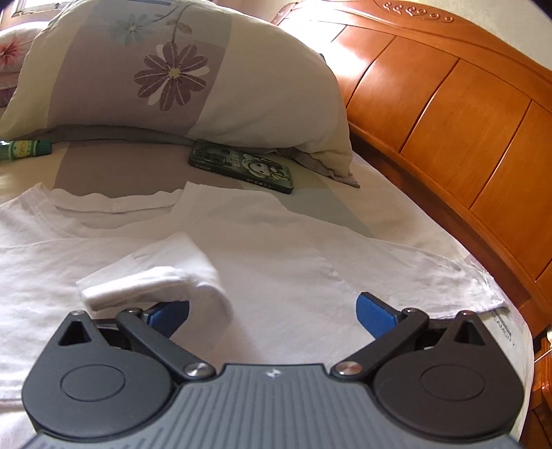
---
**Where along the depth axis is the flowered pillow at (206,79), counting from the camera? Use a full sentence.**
The distance from the camera to the flowered pillow at (206,79) is 31.1 cm.

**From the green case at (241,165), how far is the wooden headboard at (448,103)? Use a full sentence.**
The Euclidean distance from the green case at (241,165) to the wooden headboard at (448,103) measures 59.1 cm.

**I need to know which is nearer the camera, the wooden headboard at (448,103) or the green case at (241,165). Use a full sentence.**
Of the green case at (241,165) and the wooden headboard at (448,103), the one nearer the lens is the green case.

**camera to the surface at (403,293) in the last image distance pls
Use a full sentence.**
In camera coordinates, the surface at (403,293) in the last image has a depth of 27.2 cm.

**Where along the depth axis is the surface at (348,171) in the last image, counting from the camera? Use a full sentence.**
Judging by eye, the surface at (348,171) in the last image is 49.3 cm from the camera.

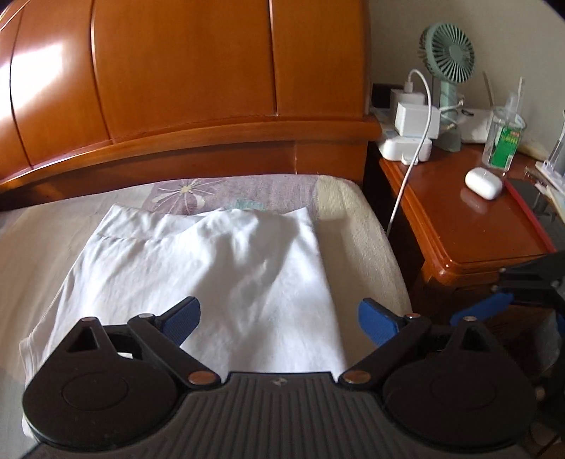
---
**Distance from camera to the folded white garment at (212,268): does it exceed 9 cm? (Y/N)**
Y

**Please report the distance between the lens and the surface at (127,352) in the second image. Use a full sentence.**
The surface at (127,352) in the second image sits 8.1 cm from the camera.

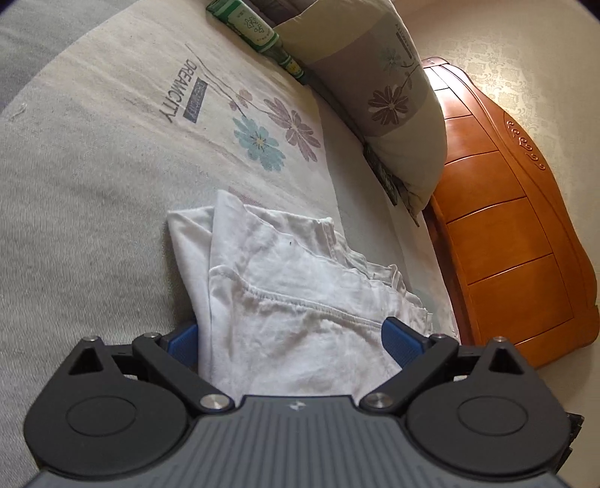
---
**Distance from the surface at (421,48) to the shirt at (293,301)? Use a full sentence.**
distance from the shirt at (293,301) to the surface at (421,48) is roughly 214.2 cm

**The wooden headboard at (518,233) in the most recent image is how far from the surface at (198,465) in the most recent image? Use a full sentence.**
The surface at (198,465) in the most recent image and the wooden headboard at (518,233) in the most recent image are 112.1 cm apart.

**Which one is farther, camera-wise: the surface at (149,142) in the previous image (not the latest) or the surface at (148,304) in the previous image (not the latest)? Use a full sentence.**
Looking at the surface at (149,142) in the previous image (not the latest) and the surface at (148,304) in the previous image (not the latest), the one further back is the surface at (149,142) in the previous image (not the latest).

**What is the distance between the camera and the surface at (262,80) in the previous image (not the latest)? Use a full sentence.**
The camera's distance to the surface at (262,80) in the previous image (not the latest) comes out to 26.9 cm.

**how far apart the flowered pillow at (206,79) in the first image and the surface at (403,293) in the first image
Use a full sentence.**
distance from the flowered pillow at (206,79) in the first image to the surface at (403,293) in the first image is roughly 38.4 cm

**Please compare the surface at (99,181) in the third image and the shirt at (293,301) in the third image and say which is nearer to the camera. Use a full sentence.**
In the comparison between the surface at (99,181) in the third image and the shirt at (293,301) in the third image, the closer to the camera is the surface at (99,181) in the third image.

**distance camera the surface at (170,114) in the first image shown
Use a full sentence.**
The surface at (170,114) in the first image shown appears at a camera distance of 31.5 cm.

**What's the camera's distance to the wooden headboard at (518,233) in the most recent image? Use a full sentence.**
Seen from the camera, the wooden headboard at (518,233) in the most recent image lies at a depth of 78.9 cm.

